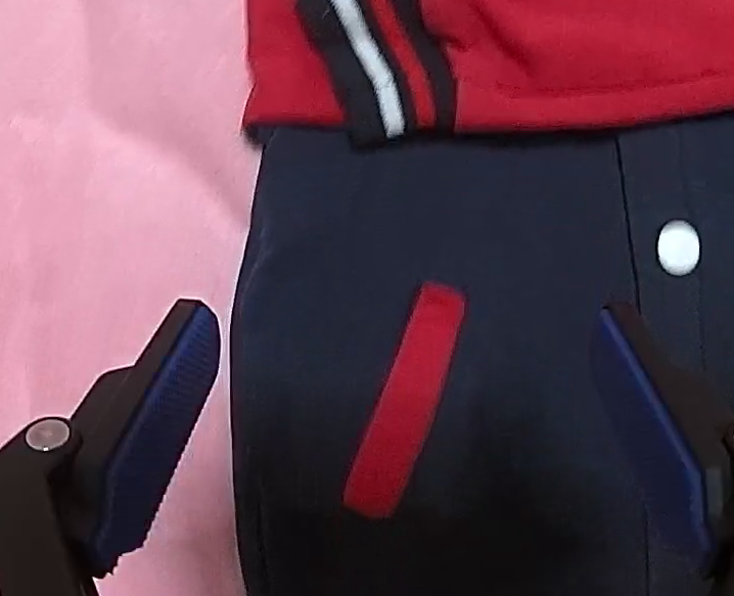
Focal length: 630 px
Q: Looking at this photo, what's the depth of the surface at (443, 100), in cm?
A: 22.7 centimeters
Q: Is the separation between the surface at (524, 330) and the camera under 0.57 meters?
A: yes
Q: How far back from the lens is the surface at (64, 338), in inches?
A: 10.0 inches
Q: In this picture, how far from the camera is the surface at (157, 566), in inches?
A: 9.6 inches
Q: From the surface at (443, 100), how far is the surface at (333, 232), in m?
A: 0.065 meters
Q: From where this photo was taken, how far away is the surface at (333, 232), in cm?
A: 23.7 centimeters
